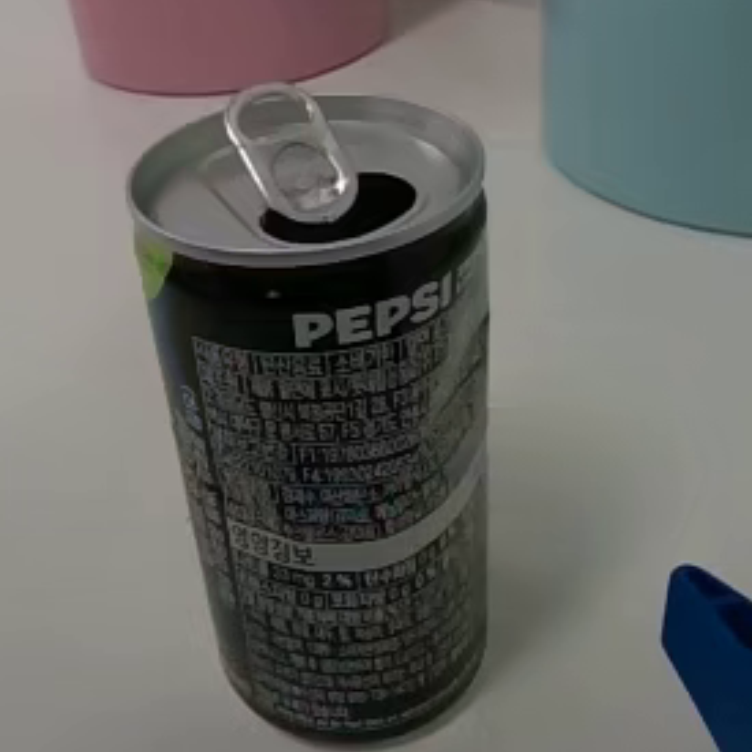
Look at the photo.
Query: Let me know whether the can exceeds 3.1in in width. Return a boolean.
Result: false
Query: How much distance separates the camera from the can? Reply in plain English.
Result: That's 5.9in.
